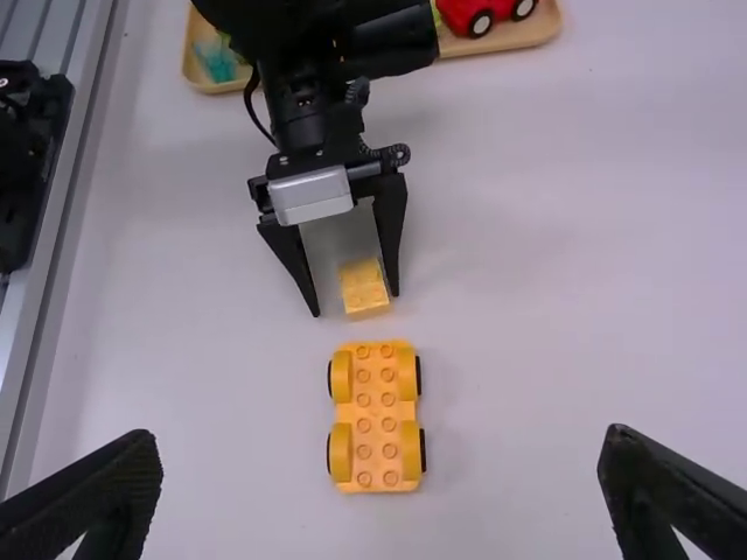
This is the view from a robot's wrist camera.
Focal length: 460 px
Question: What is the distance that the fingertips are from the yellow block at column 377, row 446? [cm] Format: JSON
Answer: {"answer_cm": 19.8}

